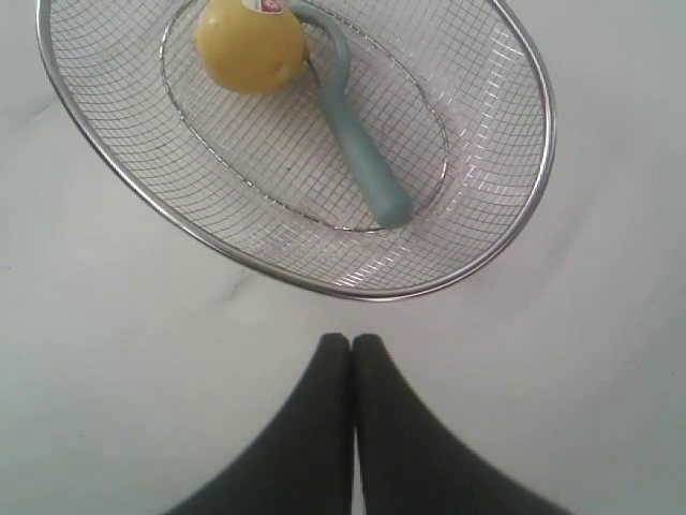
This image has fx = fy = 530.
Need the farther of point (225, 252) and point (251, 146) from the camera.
Point (251, 146).
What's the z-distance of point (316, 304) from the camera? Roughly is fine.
0.33 metres.
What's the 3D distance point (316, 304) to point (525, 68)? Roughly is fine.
0.18 metres.
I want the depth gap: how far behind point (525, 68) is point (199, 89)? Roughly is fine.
0.07 metres.
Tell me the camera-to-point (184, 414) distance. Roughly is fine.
0.32 metres.
